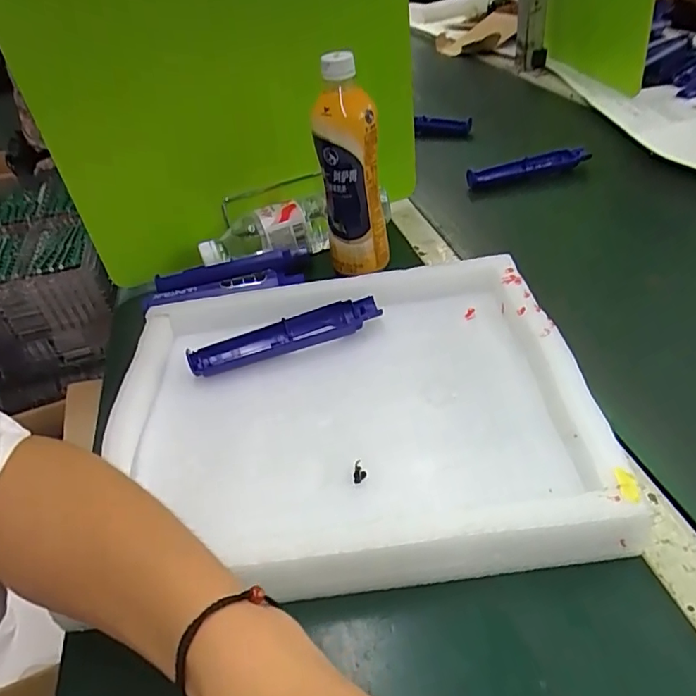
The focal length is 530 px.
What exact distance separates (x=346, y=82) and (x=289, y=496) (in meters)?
0.374

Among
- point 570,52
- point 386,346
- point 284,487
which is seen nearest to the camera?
point 284,487

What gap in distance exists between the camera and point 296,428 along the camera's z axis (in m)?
0.410

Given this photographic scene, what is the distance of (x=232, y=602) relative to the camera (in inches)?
9.00

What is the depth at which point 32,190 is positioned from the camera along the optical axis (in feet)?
3.552

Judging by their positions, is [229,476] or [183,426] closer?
[229,476]

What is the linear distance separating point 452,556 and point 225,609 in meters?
0.139

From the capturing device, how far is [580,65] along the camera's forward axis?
103.2 cm

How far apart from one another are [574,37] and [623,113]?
0.282m

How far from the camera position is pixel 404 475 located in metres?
0.361

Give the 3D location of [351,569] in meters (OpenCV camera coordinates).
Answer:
(0.002, 0.127, 0.306)

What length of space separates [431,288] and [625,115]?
23.92 inches

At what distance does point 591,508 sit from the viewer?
0.298m

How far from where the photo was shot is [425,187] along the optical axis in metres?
0.826

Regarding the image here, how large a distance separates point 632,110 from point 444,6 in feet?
2.772

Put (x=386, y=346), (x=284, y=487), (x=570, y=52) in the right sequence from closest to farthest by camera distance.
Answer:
(x=284, y=487), (x=386, y=346), (x=570, y=52)

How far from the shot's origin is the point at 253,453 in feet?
1.308

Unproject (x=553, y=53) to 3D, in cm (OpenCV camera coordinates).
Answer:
(42.3, -60.5, 109.6)

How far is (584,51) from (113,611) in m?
1.165

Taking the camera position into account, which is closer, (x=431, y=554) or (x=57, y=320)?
(x=431, y=554)

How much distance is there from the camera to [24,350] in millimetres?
832

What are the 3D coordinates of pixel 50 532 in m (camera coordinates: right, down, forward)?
(-0.153, 0.095, 0.274)

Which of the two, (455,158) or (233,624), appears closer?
(233,624)
